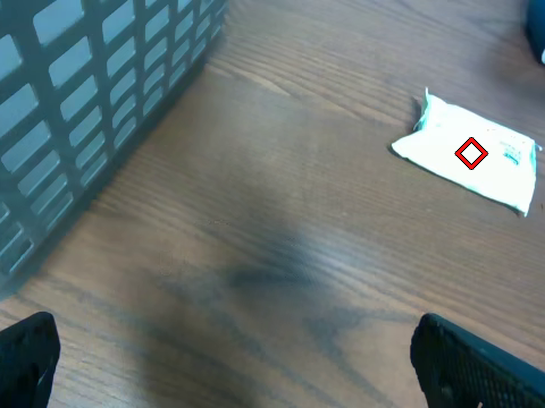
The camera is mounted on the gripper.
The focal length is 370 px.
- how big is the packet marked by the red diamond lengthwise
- about 0.116 metres
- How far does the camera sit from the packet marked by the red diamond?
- about 0.326 metres
